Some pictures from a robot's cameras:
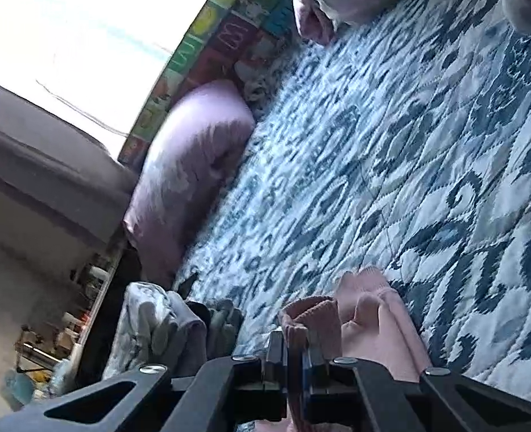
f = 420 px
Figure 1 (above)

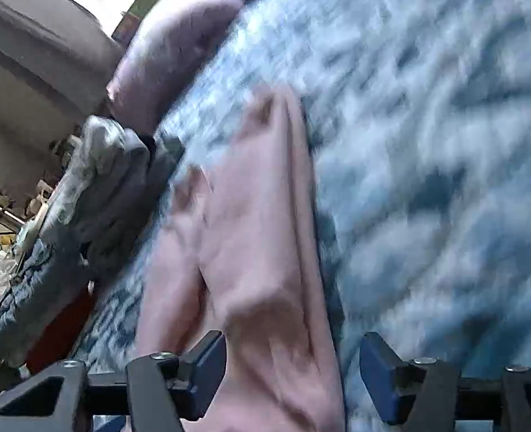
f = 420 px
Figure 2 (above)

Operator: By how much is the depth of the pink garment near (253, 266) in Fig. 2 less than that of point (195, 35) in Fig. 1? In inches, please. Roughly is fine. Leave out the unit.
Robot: 54
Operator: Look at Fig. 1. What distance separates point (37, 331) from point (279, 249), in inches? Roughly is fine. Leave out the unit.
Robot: 70
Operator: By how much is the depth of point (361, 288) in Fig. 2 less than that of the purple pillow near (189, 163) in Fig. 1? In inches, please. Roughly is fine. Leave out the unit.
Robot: 45
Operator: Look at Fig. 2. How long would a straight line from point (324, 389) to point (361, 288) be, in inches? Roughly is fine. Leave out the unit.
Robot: 2
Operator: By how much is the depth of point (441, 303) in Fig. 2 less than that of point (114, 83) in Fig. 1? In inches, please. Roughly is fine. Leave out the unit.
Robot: 64
